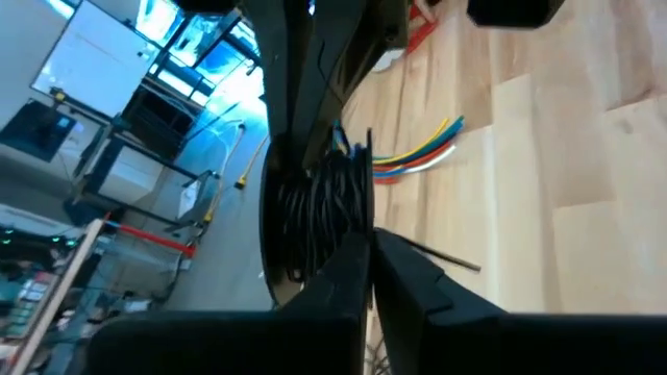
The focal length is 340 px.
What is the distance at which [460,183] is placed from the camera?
1.152 ft

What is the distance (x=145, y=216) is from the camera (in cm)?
317.9

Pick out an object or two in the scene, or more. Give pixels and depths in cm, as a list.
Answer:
- coil (324, 208): 12.0 cm

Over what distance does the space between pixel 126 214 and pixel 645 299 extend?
380.5cm

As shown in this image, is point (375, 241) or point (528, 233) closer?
point (375, 241)

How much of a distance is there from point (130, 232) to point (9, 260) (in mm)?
751

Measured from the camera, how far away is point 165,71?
13.450ft

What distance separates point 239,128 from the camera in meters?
3.52

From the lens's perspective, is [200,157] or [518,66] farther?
[200,157]

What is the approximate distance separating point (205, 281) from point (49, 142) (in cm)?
158.2

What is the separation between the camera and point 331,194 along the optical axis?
4.76 inches

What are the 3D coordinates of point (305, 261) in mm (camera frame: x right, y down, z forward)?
(-11, 25, 119)

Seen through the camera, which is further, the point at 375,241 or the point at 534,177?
the point at 534,177

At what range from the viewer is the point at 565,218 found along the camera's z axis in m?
0.27

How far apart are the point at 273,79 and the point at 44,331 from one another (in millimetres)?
2769

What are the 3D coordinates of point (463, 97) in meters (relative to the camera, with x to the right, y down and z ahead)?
(0.152, -0.112, 0.403)

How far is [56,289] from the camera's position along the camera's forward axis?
2.22 metres

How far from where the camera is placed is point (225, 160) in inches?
131.76
